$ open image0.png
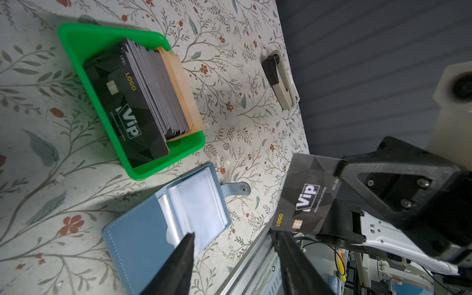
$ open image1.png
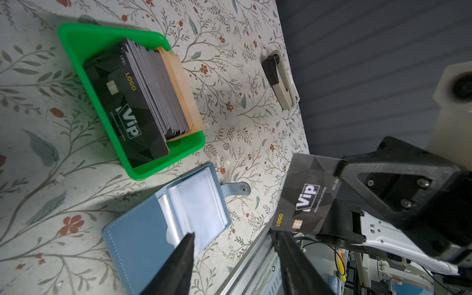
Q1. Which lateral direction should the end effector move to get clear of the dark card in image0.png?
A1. Left.

